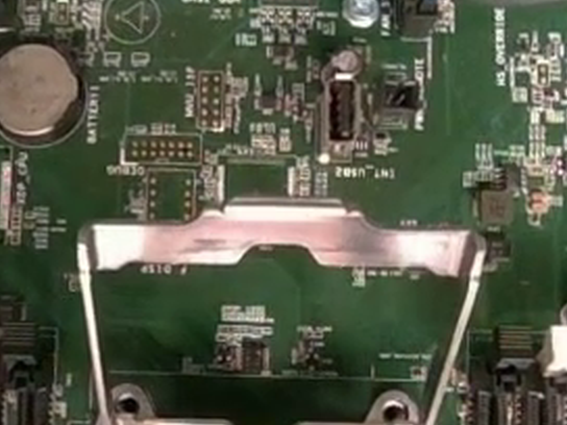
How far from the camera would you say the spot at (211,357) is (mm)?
That's 172 mm.

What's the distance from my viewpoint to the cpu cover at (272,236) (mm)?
I'd say 173 mm.

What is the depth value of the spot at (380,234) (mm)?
Roughly 176 mm from the viewpoint.

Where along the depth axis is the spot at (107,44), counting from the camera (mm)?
Somewhere near 182 mm.

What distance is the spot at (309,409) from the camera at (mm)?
Around 172 mm.

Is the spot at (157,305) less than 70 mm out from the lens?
No

